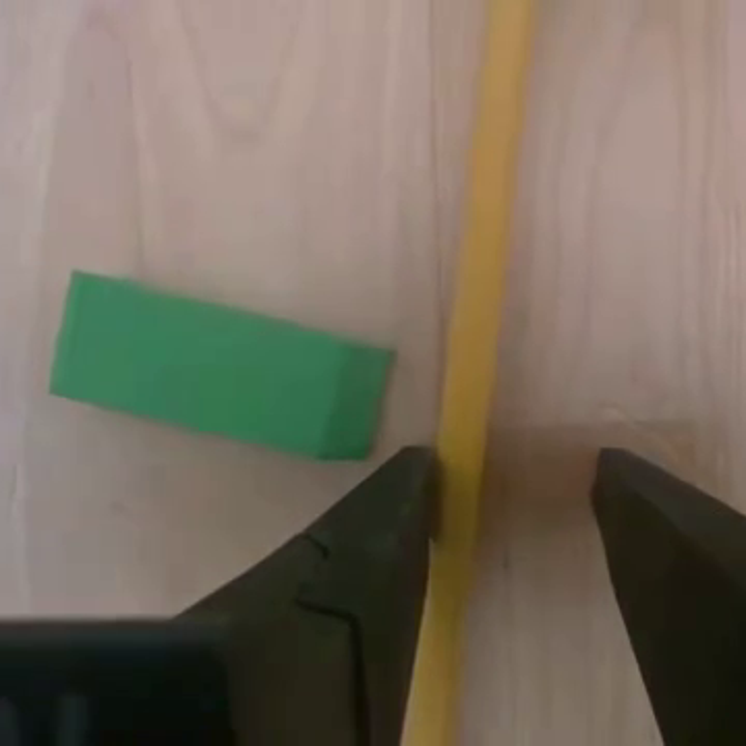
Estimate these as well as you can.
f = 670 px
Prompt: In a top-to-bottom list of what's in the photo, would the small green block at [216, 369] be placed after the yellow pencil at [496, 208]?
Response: Yes.

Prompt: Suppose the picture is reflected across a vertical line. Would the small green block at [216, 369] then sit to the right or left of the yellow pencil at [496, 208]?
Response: Right.

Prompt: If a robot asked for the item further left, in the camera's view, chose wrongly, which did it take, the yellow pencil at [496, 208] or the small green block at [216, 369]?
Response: The yellow pencil.

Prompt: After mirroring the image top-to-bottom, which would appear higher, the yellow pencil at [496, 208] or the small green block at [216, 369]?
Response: The small green block.

